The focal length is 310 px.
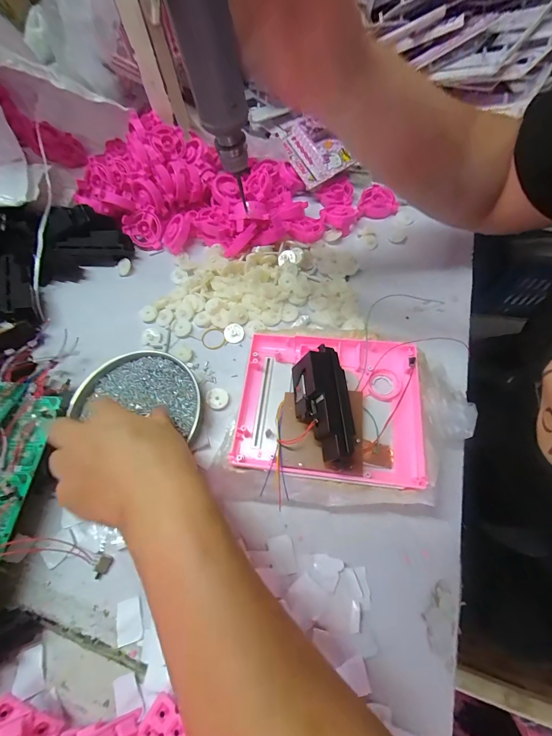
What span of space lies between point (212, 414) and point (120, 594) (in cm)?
17.0

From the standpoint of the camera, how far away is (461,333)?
1.154ft

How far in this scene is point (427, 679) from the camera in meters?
0.227

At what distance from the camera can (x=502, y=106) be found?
0.423 meters

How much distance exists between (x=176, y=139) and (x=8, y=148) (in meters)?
0.212

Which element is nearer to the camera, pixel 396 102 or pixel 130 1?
pixel 396 102

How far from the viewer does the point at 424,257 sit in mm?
398

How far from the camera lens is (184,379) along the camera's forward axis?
0.330 m

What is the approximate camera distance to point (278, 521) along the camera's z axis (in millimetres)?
279

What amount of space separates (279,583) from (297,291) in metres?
0.299

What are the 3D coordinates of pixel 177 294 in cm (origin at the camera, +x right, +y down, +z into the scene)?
(-12.7, -9.5, 39.7)

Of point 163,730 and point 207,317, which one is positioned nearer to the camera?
point 163,730

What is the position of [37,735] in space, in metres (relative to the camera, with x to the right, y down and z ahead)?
(-0.160, 0.246, 0.206)

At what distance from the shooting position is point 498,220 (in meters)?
0.315

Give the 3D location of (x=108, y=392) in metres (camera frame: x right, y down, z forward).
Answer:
(-0.182, 0.026, 0.333)

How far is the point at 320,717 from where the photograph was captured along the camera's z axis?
0.133 m

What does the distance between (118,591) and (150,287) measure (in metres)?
0.339

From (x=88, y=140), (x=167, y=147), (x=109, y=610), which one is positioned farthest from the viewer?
(x=88, y=140)

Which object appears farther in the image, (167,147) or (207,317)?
(167,147)

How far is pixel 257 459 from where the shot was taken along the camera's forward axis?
27.1cm

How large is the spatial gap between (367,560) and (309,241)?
0.369m

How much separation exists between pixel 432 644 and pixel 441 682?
0.074ft

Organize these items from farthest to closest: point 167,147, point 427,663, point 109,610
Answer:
point 167,147 → point 109,610 → point 427,663
